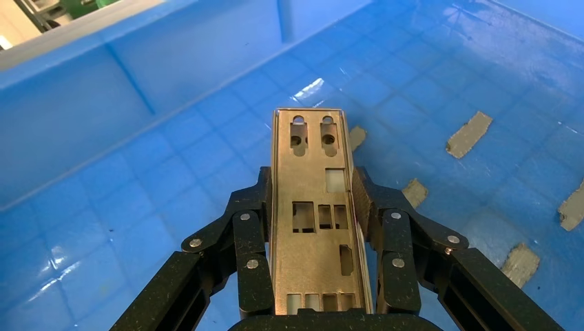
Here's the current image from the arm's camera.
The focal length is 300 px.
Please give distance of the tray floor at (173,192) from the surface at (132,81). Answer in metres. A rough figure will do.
0.08
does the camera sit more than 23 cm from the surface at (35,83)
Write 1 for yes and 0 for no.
0
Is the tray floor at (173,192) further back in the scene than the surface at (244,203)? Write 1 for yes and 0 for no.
1
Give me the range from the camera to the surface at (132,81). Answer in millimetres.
197
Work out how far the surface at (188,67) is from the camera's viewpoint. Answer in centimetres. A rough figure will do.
22
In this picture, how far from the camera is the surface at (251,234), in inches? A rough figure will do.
4
